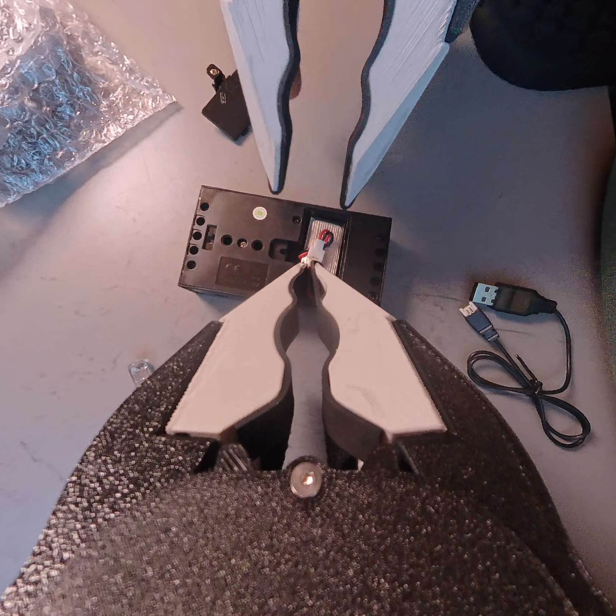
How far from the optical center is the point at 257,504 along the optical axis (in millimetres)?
50

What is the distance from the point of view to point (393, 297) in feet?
0.57

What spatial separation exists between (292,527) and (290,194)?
169mm

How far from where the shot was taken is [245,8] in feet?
0.29

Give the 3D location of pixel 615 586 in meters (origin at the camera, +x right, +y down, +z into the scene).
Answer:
(0.168, 0.151, 0.157)

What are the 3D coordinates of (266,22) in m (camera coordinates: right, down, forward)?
(-0.013, -0.092, 0.090)

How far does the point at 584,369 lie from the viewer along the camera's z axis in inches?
6.68

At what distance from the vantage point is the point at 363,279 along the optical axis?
152 millimetres

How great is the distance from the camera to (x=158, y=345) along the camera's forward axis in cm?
16.8

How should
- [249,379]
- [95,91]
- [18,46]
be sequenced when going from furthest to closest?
[95,91] > [18,46] > [249,379]

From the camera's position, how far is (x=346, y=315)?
3.95 inches

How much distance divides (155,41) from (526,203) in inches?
10.47

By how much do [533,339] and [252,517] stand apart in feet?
0.63

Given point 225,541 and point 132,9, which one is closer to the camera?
point 225,541

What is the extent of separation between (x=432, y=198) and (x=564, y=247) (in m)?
0.09

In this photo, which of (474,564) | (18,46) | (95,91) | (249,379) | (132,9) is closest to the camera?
(474,564)

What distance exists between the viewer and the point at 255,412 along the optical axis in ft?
0.23

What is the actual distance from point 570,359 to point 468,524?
0.576ft

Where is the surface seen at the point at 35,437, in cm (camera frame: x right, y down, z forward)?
(-14.6, 6.9, 16.1)

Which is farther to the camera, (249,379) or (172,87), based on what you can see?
(172,87)

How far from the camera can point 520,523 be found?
0.05 m

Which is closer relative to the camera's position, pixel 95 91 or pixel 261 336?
pixel 261 336

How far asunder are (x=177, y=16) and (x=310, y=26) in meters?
0.09
